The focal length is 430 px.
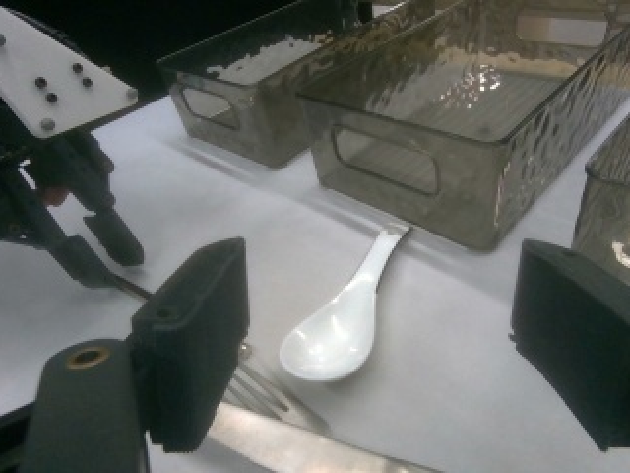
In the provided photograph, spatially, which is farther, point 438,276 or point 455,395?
point 438,276

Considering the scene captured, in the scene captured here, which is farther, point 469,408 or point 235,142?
point 235,142

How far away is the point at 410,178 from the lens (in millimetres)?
277

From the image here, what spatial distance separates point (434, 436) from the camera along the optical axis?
7.18 inches

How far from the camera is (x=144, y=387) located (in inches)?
2.64

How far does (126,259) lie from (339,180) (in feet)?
0.52

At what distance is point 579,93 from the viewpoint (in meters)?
0.26

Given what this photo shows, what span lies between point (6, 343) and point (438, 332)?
26.3 centimetres

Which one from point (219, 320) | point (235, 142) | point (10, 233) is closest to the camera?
point (219, 320)

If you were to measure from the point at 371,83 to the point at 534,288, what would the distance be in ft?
0.95

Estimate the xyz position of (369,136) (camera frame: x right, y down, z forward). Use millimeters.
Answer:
(34, -61, 261)

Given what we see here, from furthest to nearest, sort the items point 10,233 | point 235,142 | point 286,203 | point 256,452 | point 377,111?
point 235,142 > point 377,111 > point 286,203 > point 10,233 > point 256,452

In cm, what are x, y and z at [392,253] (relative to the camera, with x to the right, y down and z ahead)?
(4.8, 1.0, 25.9)

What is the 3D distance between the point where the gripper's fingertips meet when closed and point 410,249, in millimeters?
165

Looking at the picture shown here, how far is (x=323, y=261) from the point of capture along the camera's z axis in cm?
27.8

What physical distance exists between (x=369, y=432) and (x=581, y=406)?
0.13 meters

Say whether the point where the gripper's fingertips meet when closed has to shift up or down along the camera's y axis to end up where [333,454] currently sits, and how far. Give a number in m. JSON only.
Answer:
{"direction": "down", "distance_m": 0.083}

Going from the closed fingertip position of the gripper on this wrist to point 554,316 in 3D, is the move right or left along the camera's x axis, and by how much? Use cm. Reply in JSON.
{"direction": "right", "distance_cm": 3.3}

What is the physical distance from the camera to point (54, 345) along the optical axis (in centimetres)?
26.9

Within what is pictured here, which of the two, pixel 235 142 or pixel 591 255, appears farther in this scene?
pixel 235 142

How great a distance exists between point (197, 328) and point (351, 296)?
0.17m

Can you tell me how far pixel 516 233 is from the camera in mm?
260

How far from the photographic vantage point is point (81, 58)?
21.6cm

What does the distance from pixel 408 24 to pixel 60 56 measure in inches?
12.90

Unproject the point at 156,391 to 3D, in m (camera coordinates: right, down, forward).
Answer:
(-0.025, 0.024, 0.069)

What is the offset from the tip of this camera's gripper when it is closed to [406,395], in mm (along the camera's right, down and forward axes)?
(27, 68, 87)

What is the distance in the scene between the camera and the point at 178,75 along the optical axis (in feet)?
1.28
